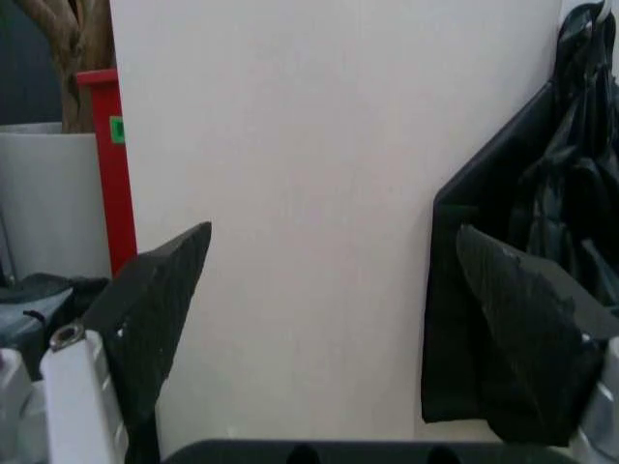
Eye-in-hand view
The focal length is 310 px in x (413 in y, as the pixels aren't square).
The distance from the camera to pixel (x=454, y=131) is 16 inches.
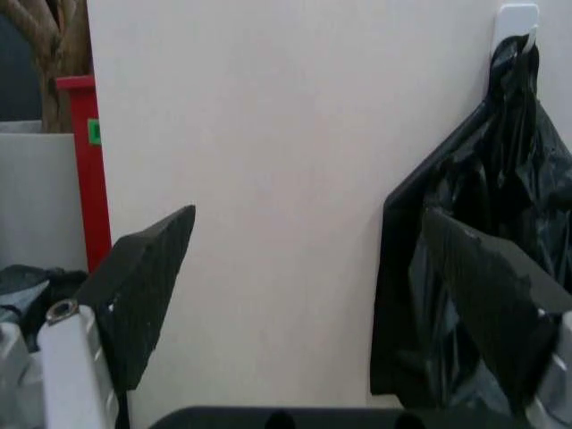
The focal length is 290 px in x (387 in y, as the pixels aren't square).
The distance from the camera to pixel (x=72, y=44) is 30 inches.
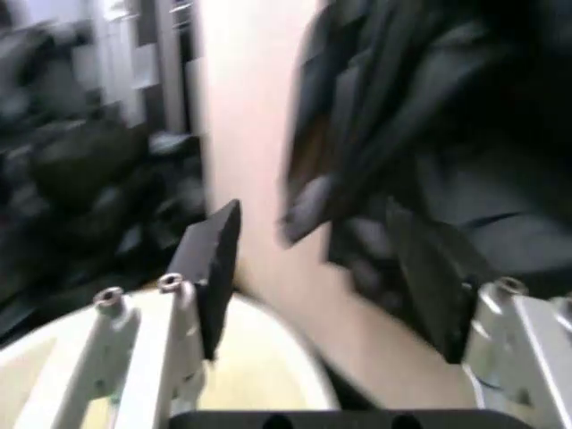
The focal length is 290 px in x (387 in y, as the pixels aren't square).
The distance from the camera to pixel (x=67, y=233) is 25 inches.
